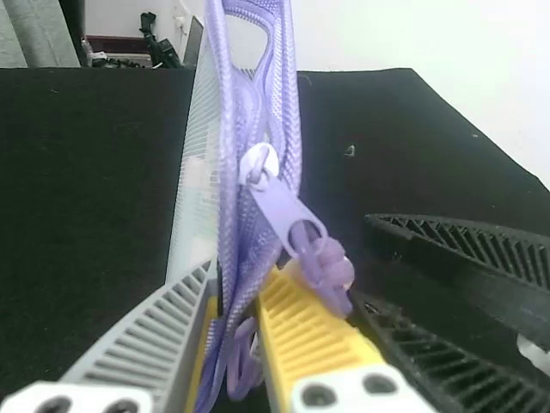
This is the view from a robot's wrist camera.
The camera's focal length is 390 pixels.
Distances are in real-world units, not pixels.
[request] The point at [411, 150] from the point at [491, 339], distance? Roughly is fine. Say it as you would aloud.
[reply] twenty-six centimetres
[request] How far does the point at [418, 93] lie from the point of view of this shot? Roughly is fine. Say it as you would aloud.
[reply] sixty-five centimetres
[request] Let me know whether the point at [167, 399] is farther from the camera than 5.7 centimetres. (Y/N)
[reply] Y
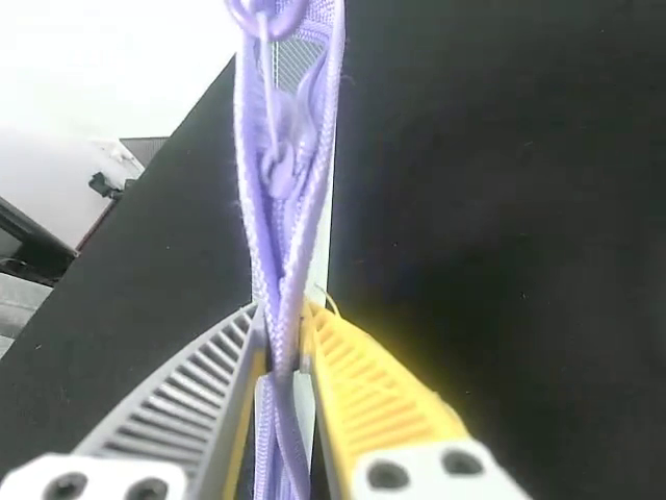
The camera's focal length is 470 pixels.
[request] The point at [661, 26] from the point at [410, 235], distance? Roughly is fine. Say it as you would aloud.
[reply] twenty-two centimetres
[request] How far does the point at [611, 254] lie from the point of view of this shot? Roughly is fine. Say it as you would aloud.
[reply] twenty-five centimetres
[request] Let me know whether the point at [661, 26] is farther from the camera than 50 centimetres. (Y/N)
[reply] N
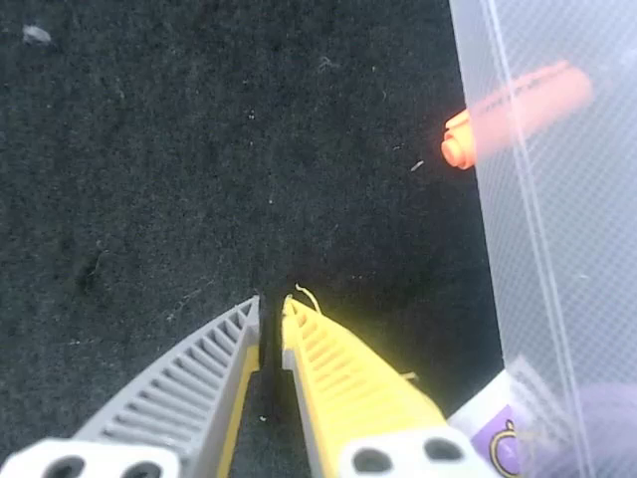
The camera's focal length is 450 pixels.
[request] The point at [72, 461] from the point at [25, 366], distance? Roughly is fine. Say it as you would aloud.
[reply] eight centimetres
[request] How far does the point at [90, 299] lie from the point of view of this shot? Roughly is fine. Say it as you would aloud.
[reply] fourteen centimetres
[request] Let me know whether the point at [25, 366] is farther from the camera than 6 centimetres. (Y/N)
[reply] Y
